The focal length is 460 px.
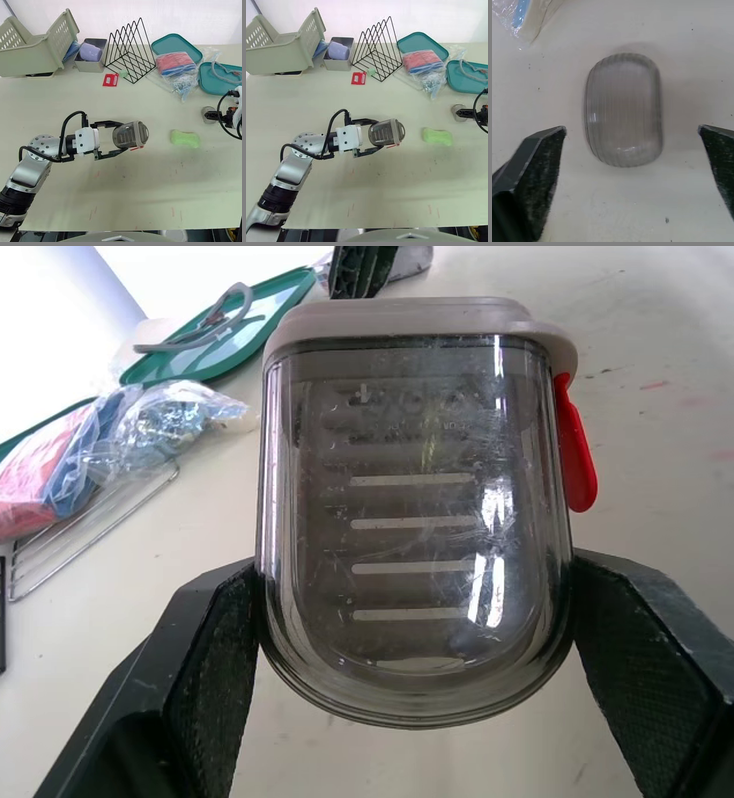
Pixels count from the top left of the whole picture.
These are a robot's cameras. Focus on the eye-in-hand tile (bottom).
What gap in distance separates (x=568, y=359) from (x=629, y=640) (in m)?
0.060

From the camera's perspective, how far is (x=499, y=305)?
0.095 metres

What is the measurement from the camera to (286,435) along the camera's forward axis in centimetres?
9.5

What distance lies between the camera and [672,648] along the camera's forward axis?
0.061 meters

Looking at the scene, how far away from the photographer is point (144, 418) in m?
0.365

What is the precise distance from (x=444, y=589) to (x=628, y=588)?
31 millimetres

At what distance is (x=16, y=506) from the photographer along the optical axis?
37.7cm

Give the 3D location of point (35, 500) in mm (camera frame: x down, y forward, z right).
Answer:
(-17, 366, -266)

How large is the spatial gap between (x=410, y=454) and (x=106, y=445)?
36.1cm

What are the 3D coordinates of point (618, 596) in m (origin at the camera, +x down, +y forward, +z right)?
(0.013, 0.076, 0.042)

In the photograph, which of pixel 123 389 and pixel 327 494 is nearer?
pixel 327 494

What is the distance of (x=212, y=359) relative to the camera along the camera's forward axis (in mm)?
496

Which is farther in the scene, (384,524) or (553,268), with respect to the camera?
(553,268)

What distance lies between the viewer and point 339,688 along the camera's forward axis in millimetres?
85

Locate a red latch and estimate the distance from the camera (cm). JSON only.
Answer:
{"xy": [577, 459], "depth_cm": 10.0}

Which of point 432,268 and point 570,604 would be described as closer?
point 570,604

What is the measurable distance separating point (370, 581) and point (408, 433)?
30 mm

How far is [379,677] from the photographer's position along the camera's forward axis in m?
0.084
